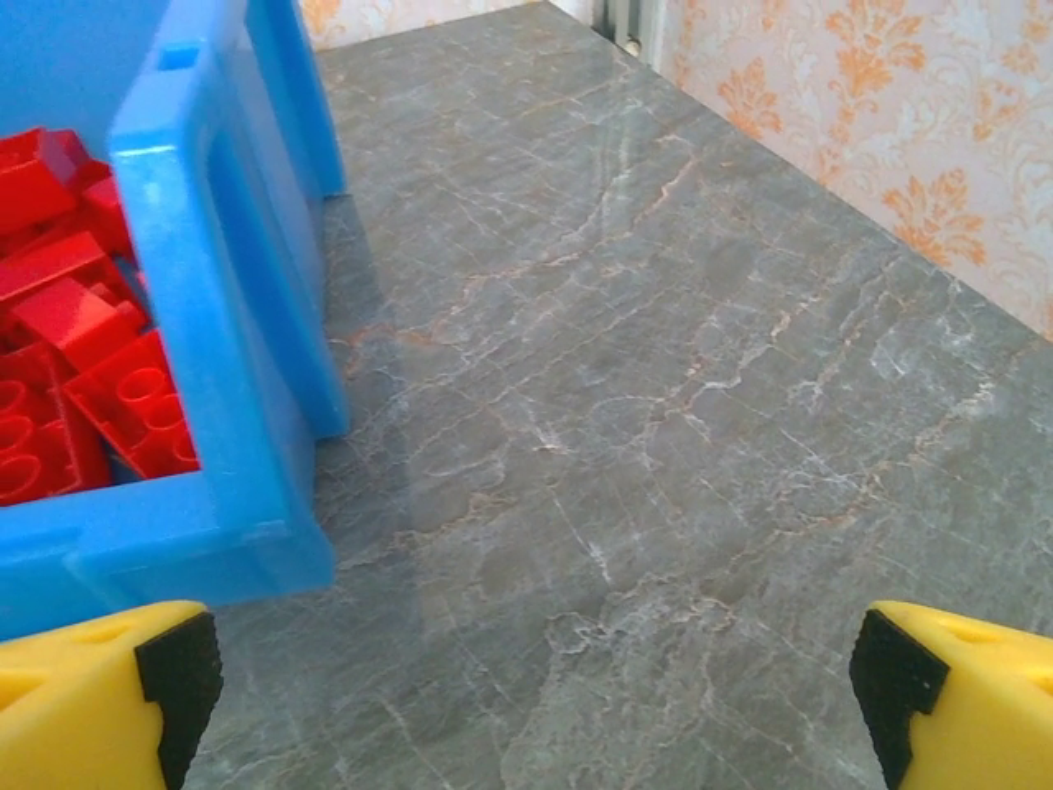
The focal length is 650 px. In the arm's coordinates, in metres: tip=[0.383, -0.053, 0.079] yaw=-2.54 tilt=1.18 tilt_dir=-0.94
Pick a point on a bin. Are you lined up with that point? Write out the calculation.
Bin: at (247, 329)
Going straight down, the gripper lands at: (556, 742)
Gap right in the picture ≈ -0.050 m
Gap up in the picture ≈ 0.049 m
Picture right, in the arm's axes = (cos(yaw), sin(yaw)) = (cos(-2.54), sin(-2.54)) = (-0.824, -0.566)
Picture up, in the arm's axes = (-sin(yaw), cos(yaw)) = (0.566, -0.824)
Move = gap right × picture right + gap up × picture up = -0.050 × (-0.824, -0.566) + 0.049 × (0.566, -0.824) = (0.069, -0.012) m
Target = tip + move = (0.383, -0.053) + (0.069, -0.012) = (0.452, -0.065) m
Distance to move = √(0.069² + (-0.012)²) = 0.070 m
Lined up (within 0.02 m)? 0.070 ≥ 0.02, so no
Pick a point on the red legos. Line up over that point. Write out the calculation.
Red legos: at (66, 379)
Going straight down, the gripper lands at: (556, 742)
Gap right in the picture ≈ -0.137 m
Gap up in the picture ≈ 0.088 m
Picture right, in the arm's axes = (cos(yaw), sin(yaw)) = (cos(-2.54), sin(-2.54)) = (-0.824, -0.566)
Picture up, in the arm's axes = (-sin(yaw), cos(yaw)) = (0.566, -0.824)
Move = gap right × picture right + gap up × picture up = -0.137 × (-0.824, -0.566) + 0.088 × (0.566, -0.824) = (0.163, 0.005) m
Target = tip + move = (0.383, -0.053) + (0.163, 0.005) = (0.546, -0.048) m
Distance to move = √(0.163² + 0.005²) = 0.163 m
Lined up before moving (within 0.02 m)? 0.163 ≥ 0.02, so no
